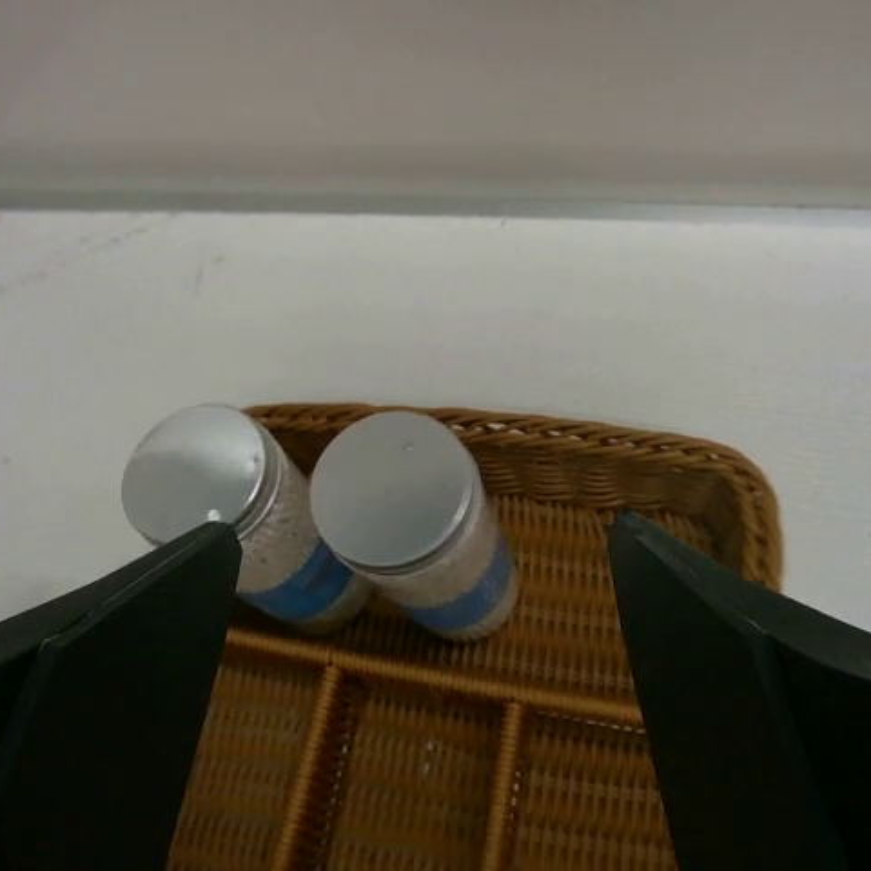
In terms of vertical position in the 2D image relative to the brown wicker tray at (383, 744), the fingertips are further up.
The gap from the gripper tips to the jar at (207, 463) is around 14.2 centimeters.
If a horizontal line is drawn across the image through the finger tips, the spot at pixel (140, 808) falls below it.
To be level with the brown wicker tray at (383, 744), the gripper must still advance 3.0 centimeters.
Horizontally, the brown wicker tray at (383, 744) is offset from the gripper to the left.
